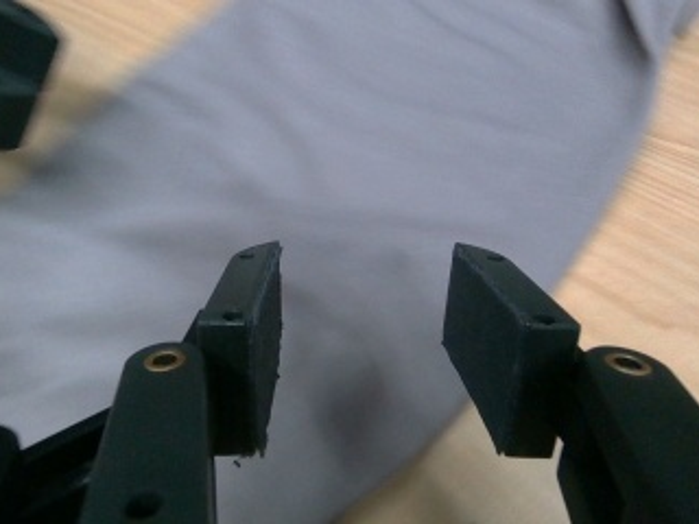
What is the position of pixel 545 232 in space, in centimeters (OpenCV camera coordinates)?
(6.8, -1.0, 17.1)

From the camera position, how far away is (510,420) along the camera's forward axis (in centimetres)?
7.3

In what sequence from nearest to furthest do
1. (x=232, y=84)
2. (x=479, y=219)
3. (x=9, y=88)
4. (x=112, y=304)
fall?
(x=9, y=88)
(x=112, y=304)
(x=479, y=219)
(x=232, y=84)

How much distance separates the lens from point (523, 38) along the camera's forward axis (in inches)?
9.14

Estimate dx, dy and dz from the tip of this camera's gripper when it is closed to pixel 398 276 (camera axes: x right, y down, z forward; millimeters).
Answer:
(15, -2, 46)

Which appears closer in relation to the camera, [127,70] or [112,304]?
[112,304]

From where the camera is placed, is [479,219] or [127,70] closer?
[479,219]

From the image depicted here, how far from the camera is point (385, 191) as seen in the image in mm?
177

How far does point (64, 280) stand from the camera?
152 millimetres

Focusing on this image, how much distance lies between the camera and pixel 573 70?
0.722 ft

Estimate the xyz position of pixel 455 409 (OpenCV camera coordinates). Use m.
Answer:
(0.030, 0.042, 0.137)

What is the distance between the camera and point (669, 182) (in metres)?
0.187

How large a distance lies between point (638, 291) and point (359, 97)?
12.8 cm

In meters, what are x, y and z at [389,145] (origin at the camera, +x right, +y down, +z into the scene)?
(0.016, -0.046, 0.189)

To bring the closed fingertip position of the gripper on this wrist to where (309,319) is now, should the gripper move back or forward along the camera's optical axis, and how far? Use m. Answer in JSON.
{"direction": "forward", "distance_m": 0.035}

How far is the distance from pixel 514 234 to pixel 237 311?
12.6 centimetres

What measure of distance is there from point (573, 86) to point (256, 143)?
0.141 m

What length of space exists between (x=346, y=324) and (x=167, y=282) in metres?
0.061

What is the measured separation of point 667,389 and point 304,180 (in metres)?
0.136

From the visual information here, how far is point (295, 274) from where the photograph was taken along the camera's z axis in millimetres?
156

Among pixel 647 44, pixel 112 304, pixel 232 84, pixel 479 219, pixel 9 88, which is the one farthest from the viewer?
pixel 647 44

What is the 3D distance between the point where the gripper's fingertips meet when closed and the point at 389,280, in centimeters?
4.6

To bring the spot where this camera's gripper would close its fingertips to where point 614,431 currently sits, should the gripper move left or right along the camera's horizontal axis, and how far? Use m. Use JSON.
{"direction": "right", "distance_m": 0.030}

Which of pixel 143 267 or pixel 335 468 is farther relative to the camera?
pixel 143 267

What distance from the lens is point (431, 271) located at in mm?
160

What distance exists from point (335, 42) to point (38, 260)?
0.159 m

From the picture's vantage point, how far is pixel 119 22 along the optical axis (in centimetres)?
22.9
